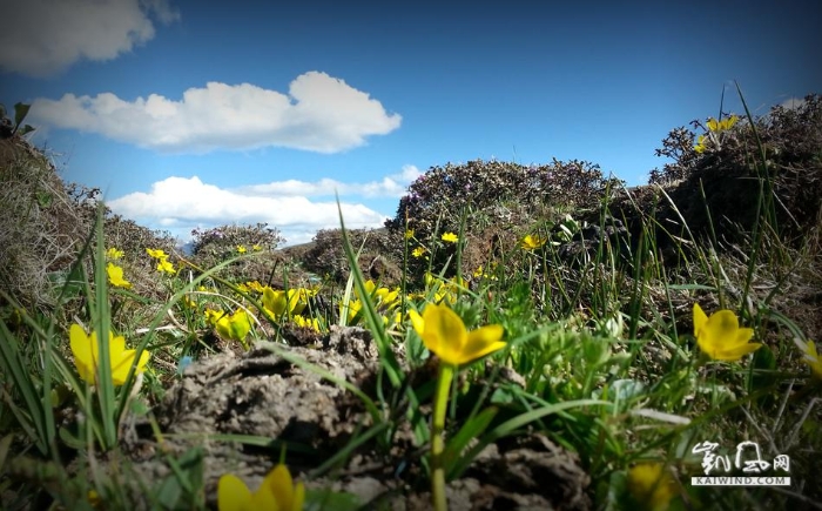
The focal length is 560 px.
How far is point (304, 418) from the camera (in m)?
0.201
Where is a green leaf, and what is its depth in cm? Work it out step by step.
Location: (467, 435)
Opposite edges: (444, 463), (493, 407)
Size in pixels = √((493 − 444)² + (463 − 407)²) = 74 px
Actual size ≈ 2.3 cm
Depth = focal length × actual size / size in pixels = 560 × 2.3 / 74 = 17.4 cm
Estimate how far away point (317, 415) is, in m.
0.203
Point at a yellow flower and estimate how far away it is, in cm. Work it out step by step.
Location: (455, 335)
Opposite edges: (411, 321), (502, 348)
Size in pixels = √((502 − 411)² + (348 − 321)²) = 95 px
Actual size ≈ 2.9 cm
Depth = focal length × actual size / size in pixels = 560 × 2.9 / 95 = 17.1 cm
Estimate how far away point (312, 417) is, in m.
0.202
